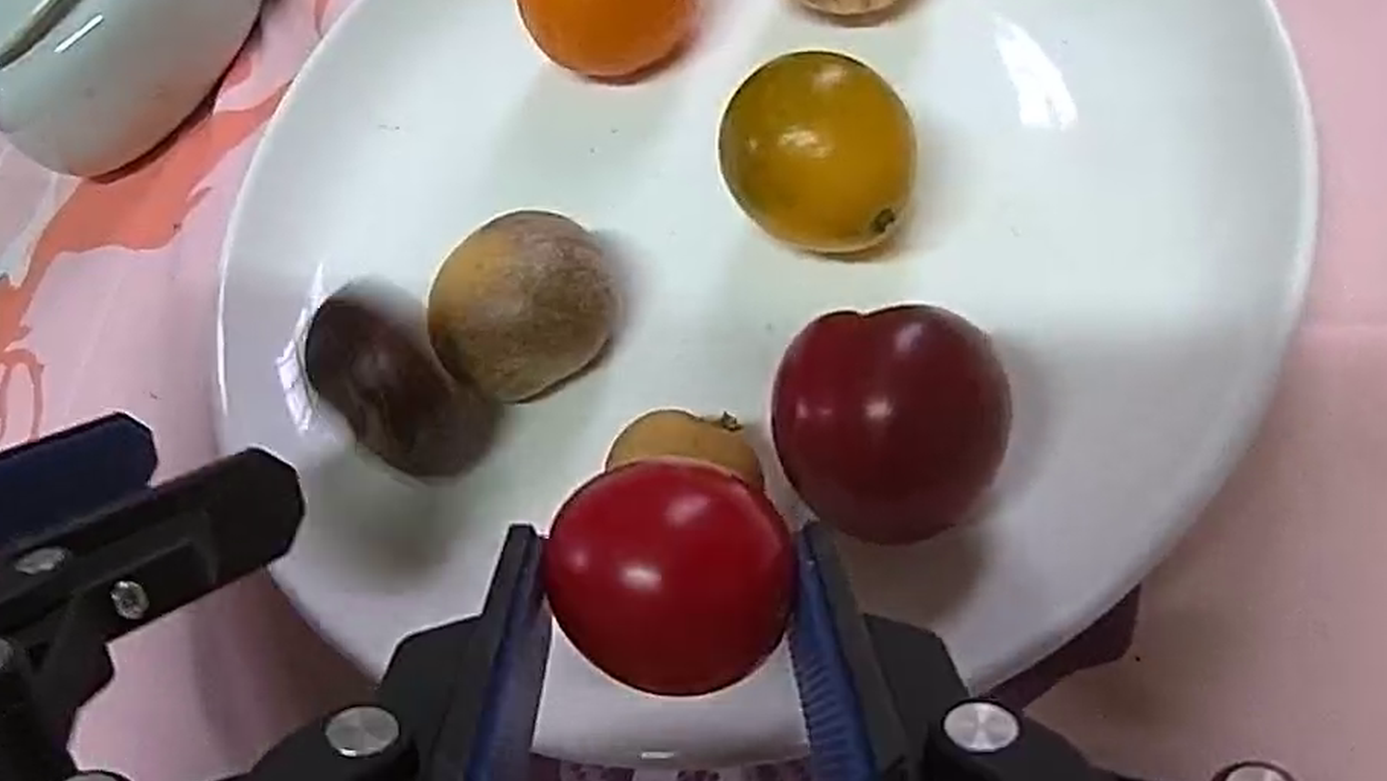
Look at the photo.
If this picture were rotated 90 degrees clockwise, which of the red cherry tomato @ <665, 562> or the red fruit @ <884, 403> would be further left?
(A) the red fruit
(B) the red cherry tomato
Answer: (B)
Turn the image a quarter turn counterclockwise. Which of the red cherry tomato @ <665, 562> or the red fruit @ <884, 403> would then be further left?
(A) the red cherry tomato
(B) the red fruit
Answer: (B)
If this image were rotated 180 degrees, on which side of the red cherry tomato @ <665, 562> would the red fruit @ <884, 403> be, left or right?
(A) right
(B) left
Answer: (B)
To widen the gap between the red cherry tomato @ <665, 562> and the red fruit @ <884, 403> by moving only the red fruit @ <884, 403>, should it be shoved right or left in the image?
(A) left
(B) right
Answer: (B)
